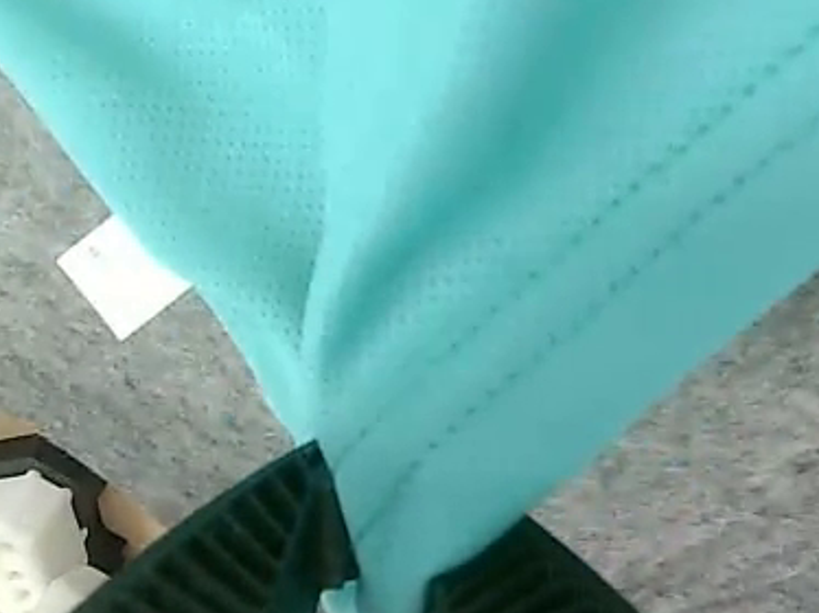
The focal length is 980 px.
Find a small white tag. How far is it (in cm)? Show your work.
Pixel: (121, 279)
Opposite edges: (90, 232), (156, 314)
Size in the image = √((156 − 90)² + (314 − 232)²) = 105 px
Real size ≈ 1.8 cm
Distance from the camera = focal length × real size ÷ size in the image = 980 × 1.8 ÷ 105 = 16.8 cm
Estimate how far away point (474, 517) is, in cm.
11.8
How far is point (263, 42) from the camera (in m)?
0.121
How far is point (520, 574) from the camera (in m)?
0.106
